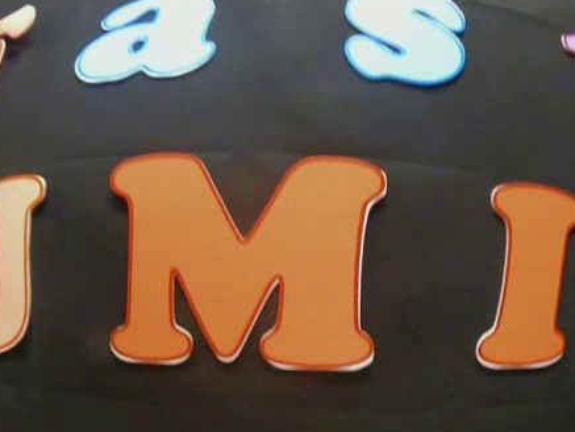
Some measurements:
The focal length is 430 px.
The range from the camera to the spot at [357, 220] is 54.9 cm.
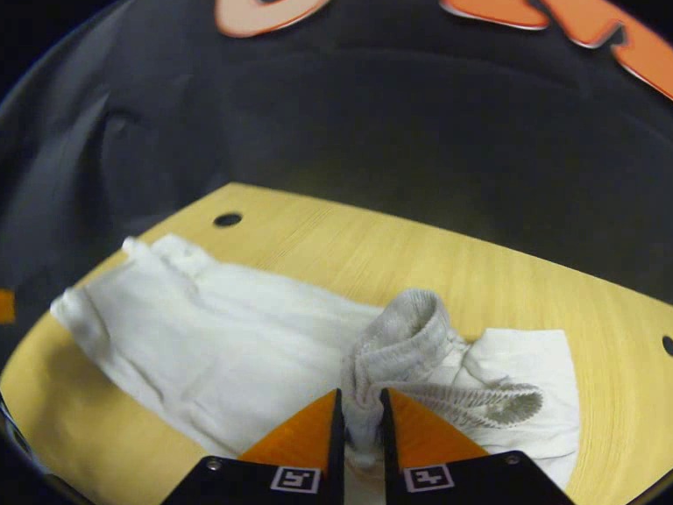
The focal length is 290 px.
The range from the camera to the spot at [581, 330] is 25.5 cm.
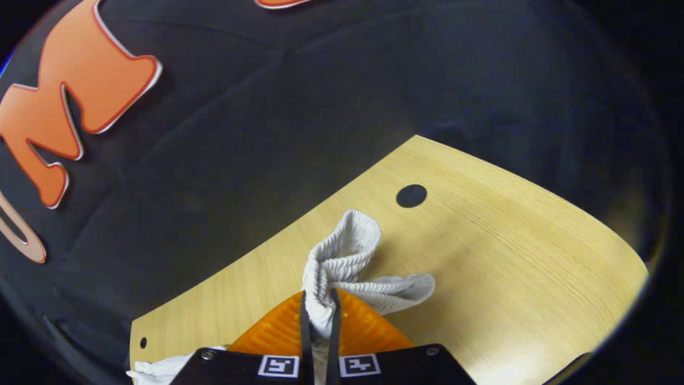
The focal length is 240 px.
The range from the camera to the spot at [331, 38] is 26.8 cm.
